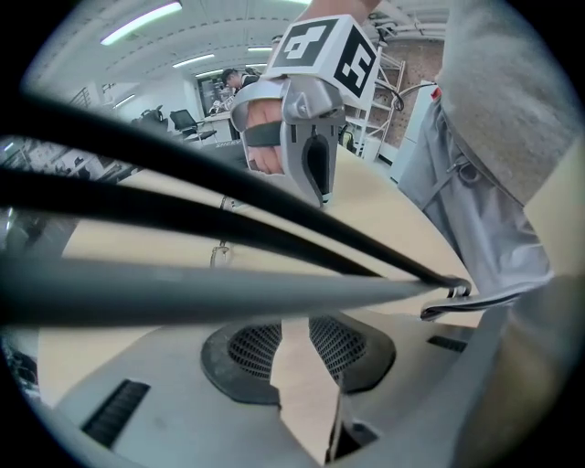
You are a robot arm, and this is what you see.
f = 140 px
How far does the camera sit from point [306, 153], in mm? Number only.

125

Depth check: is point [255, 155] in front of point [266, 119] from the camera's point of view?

Nope

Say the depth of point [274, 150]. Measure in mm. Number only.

130

